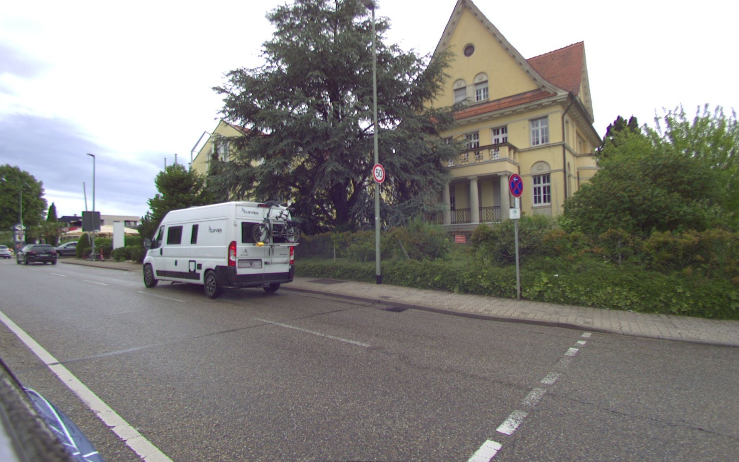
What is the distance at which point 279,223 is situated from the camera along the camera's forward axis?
940 cm

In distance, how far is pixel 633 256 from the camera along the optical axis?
31.8ft

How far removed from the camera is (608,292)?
27.9 feet

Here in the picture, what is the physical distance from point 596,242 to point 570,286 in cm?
118

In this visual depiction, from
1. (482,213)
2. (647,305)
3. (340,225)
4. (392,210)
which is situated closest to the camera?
(647,305)

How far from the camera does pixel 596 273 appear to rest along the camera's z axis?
8.80 m

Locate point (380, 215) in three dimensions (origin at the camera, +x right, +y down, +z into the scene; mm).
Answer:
(851, -666, 19105)

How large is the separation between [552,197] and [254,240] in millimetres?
18407

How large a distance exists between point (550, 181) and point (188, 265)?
19.5m

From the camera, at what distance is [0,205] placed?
77.1 metres

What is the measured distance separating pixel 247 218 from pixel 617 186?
904cm

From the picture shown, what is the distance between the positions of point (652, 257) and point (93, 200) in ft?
126

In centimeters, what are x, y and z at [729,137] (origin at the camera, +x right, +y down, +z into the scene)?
(1027, -251, 1079)

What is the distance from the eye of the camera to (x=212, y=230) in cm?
1007

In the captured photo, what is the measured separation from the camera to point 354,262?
47.2 feet

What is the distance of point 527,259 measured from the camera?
10.4 meters

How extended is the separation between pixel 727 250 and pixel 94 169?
131 ft

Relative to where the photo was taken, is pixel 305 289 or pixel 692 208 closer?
pixel 692 208

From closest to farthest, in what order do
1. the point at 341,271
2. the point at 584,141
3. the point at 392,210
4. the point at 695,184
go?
the point at 695,184, the point at 341,271, the point at 392,210, the point at 584,141

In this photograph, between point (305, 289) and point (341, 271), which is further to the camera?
point (341, 271)

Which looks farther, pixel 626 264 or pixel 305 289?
pixel 305 289

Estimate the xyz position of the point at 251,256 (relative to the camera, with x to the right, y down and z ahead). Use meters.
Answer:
(-2.57, 0.60, 8.76)

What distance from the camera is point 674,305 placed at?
7.94 metres
